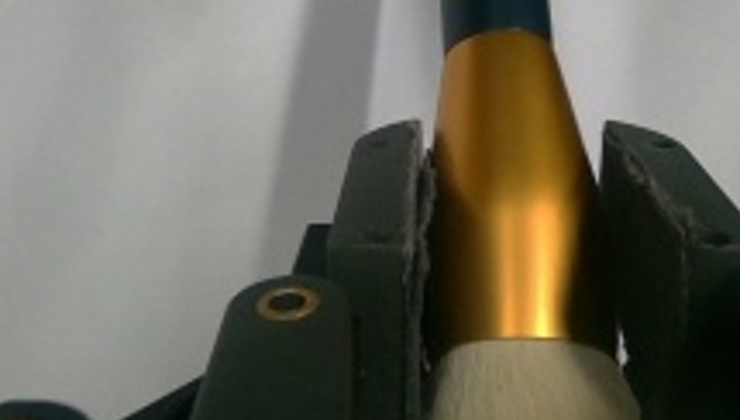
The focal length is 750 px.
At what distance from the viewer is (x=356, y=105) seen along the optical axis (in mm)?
172

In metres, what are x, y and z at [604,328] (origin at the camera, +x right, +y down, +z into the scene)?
(0.024, 0.012, 0.076)

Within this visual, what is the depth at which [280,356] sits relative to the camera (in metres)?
0.063

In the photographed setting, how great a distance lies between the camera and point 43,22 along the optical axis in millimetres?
166

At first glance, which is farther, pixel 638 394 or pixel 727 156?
pixel 727 156

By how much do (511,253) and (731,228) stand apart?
2.1 centimetres

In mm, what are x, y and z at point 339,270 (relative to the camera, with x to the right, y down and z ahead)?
(-3, 5, 68)

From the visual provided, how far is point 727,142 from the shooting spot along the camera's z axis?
0.183 metres

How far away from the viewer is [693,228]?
0.217 feet

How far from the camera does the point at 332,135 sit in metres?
0.170

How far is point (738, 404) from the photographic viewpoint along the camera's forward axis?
0.224 ft

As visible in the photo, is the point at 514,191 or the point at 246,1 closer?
the point at 514,191

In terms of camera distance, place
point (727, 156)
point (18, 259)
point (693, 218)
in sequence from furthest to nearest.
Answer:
point (727, 156) → point (18, 259) → point (693, 218)

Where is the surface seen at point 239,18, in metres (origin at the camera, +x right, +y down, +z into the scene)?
(-0.030, -0.044, 0.172)

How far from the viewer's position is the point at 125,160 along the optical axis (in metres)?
0.163

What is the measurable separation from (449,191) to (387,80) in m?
0.096

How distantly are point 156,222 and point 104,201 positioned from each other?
1.1 cm

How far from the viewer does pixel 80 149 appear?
163 millimetres

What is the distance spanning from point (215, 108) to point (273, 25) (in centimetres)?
2.4

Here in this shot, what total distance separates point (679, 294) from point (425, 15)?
12.6cm

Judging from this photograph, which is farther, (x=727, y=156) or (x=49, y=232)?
(x=727, y=156)

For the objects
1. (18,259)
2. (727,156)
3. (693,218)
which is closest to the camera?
(693,218)
